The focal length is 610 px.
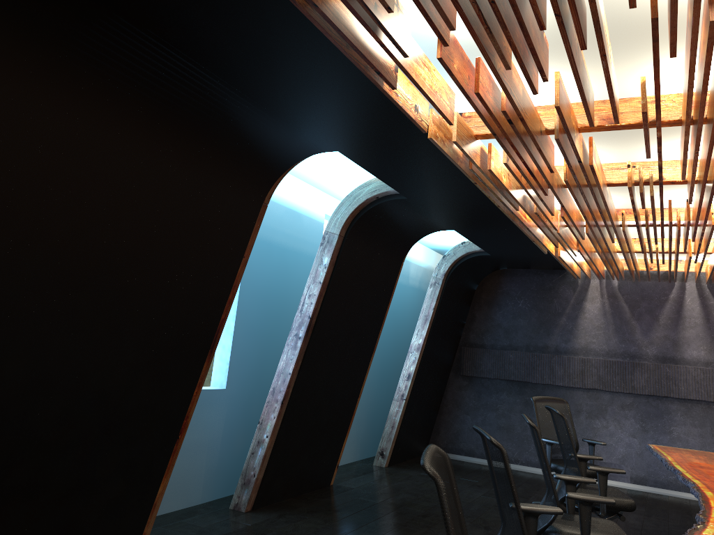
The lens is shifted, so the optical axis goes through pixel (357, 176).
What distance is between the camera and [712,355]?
8.63m

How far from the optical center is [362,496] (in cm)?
676

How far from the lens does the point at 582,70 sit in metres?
3.03

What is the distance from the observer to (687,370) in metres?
8.69

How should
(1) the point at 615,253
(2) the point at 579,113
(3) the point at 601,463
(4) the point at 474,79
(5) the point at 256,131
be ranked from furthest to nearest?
(3) the point at 601,463 → (1) the point at 615,253 → (5) the point at 256,131 → (2) the point at 579,113 → (4) the point at 474,79

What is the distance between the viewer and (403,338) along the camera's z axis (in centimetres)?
1058

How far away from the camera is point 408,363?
8822mm

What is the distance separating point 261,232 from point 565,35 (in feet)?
16.3

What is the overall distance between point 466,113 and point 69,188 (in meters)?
2.62

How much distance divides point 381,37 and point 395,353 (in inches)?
328

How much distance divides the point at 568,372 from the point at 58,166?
27.3 ft

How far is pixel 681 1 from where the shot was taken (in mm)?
3353

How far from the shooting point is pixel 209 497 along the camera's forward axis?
236 inches

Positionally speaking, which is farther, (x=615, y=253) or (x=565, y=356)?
(x=565, y=356)

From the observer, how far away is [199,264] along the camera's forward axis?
446cm

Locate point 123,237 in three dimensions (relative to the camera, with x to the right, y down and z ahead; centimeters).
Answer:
(-146, 38, 382)

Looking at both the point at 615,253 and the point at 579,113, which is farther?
the point at 615,253

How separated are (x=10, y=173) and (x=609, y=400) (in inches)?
344

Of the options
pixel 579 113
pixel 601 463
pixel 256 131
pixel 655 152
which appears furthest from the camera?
pixel 601 463

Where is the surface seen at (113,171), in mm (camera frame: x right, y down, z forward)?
(-1456, -25, 3654)

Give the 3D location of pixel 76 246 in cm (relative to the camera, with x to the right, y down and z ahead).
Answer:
(-163, 41, 355)

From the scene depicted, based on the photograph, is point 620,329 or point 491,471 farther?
point 620,329

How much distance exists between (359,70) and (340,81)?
7.8 inches
